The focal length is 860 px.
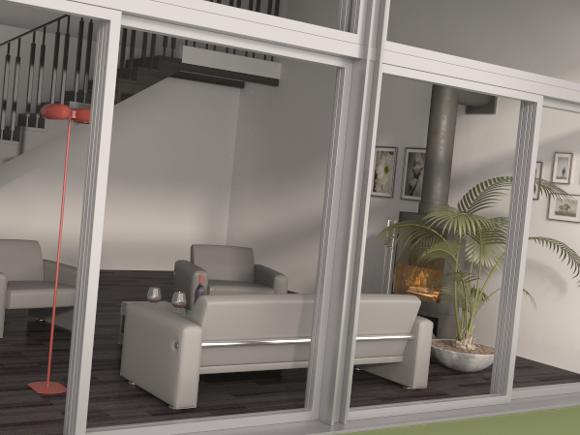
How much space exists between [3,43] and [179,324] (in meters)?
5.61

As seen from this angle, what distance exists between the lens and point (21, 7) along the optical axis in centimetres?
1153

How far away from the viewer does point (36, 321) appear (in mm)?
7561

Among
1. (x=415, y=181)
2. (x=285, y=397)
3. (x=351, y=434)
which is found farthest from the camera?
(x=415, y=181)

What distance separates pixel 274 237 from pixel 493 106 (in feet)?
13.2

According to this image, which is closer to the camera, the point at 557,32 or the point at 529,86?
the point at 529,86

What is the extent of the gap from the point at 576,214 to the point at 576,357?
127 centimetres

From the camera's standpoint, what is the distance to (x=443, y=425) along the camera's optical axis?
549cm

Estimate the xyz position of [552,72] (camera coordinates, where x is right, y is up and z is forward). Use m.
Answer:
(2.43, 1.35, 7.98)

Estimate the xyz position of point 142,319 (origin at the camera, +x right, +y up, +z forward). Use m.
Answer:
(-0.95, -0.66, 5.55)

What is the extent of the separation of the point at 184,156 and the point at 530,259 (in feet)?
18.3

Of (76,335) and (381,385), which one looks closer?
(76,335)

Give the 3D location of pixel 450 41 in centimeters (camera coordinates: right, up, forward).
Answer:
(169, 186, 906)

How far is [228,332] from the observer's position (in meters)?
5.39

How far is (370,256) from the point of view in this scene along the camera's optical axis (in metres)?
9.94

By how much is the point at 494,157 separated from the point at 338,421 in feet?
13.5

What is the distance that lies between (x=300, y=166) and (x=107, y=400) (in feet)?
20.5

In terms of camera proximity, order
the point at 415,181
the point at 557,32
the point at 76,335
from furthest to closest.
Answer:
the point at 415,181 > the point at 557,32 > the point at 76,335

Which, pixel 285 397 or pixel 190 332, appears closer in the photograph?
pixel 190 332

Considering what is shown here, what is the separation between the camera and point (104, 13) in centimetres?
416

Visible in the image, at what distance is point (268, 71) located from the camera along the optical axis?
11.5m

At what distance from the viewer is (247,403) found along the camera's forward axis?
5553 mm

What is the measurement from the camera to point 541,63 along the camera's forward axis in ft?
26.5
